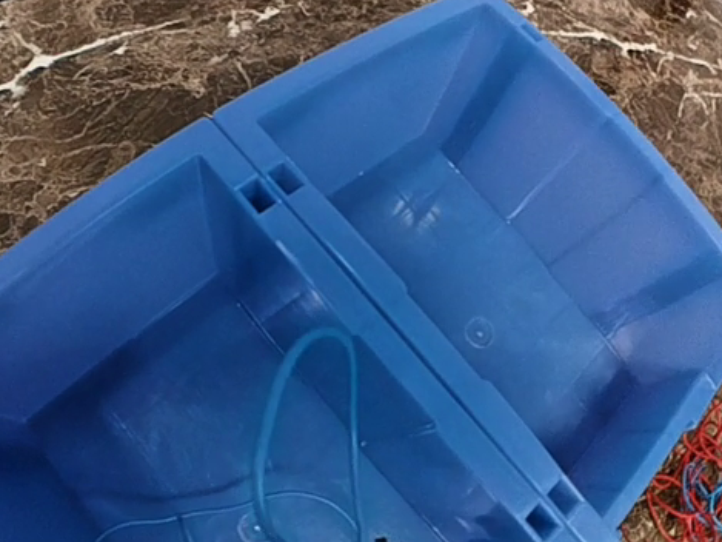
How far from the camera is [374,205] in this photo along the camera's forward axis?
294 millimetres

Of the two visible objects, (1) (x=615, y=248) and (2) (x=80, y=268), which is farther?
(1) (x=615, y=248)

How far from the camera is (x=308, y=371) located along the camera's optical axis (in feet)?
0.781

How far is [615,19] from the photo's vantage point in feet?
1.388

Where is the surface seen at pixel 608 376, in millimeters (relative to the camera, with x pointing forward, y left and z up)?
(286, -147, -61)

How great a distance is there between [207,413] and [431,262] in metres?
0.142

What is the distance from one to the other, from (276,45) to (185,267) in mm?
182

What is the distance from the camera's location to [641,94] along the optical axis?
38.8 centimetres

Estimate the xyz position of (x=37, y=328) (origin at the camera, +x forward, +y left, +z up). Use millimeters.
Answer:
(167, 118, -20)

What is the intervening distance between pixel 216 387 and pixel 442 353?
5.20 inches

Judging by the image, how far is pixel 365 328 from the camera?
15.4 cm

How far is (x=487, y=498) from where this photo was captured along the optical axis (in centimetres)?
15.0

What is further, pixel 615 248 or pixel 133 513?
pixel 615 248

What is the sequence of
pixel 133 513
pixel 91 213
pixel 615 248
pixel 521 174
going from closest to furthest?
pixel 91 213
pixel 133 513
pixel 615 248
pixel 521 174

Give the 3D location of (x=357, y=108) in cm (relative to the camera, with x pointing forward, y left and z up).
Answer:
(22.1, 0.1, 7.0)

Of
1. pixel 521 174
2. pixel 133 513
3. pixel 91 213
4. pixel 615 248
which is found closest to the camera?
pixel 91 213

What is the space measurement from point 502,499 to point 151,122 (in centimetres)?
27.2

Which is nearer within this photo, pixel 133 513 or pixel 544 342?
pixel 133 513

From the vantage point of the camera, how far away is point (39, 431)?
21.5 centimetres

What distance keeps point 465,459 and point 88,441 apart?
0.589 feet

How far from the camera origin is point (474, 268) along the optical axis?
0.292 meters

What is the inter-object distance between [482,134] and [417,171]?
0.153ft

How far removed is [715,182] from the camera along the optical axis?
373 mm
